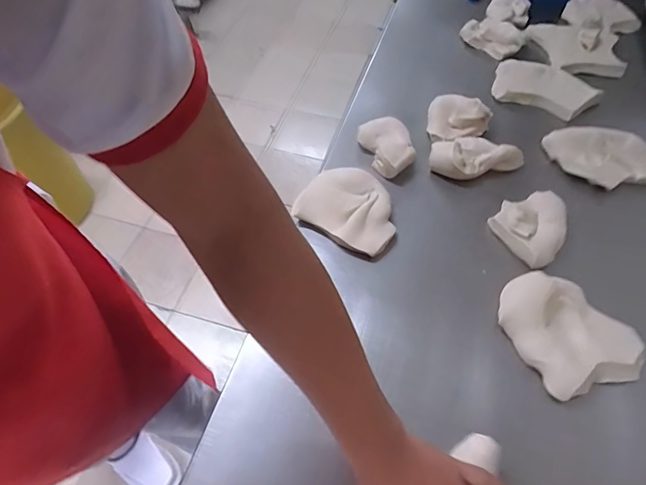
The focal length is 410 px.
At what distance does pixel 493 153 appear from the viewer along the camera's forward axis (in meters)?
0.712

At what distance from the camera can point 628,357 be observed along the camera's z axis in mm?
510

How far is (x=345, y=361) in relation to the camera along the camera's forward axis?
0.357 metres

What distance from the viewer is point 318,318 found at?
348mm

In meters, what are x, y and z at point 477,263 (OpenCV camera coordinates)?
(0.231, 0.031, 0.614)

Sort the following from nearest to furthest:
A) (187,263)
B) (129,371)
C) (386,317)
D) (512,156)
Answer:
1. (129,371)
2. (386,317)
3. (512,156)
4. (187,263)

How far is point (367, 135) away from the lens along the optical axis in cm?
76.1

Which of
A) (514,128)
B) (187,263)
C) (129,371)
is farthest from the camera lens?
(187,263)

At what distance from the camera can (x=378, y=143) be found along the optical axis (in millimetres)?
747

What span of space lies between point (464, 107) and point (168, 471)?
1.185 meters

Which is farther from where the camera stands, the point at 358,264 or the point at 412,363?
the point at 358,264

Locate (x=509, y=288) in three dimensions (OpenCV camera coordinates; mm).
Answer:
(261, 65, 574)

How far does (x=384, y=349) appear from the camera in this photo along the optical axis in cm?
59.1

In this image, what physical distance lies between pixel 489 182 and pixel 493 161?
36mm

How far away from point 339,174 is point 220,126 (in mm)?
430

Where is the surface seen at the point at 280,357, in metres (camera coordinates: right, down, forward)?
(-0.038, 0.101, 0.363)

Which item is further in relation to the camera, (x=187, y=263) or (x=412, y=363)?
(x=187, y=263)

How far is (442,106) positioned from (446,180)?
0.515 feet

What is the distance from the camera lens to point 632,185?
70.6 centimetres

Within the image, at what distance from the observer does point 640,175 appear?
0.704 metres

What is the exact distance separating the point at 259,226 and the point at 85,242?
1.009 feet

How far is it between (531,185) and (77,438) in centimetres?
76.6

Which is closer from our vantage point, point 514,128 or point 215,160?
point 215,160
